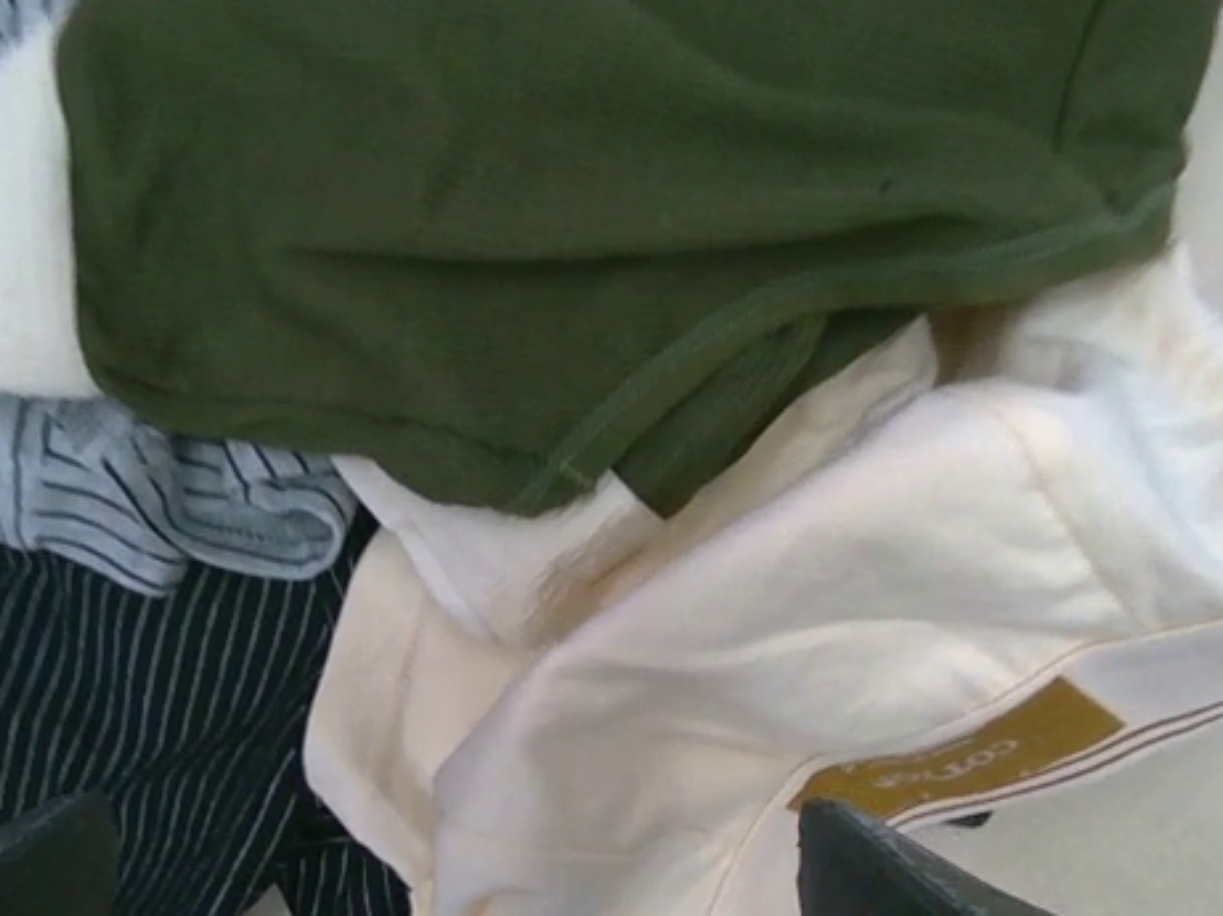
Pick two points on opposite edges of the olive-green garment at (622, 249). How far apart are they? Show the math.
True size ≈ 17.9 cm
Opposite edges: (78, 249), (1155, 249)
Size in pixels = 1155 - 78 = 1077 px
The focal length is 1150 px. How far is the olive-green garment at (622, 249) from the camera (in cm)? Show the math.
Depth = focal length * true size / size in pixels = 1150 * 17.9 / 1077 = 19.1 cm
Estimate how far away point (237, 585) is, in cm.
24.9
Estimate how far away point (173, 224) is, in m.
0.200
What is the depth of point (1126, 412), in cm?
16.0
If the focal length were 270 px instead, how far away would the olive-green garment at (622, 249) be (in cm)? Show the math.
Depth = focal length * true size / size in pixels = 270 * 17.9 / 1077 = 4.5 cm
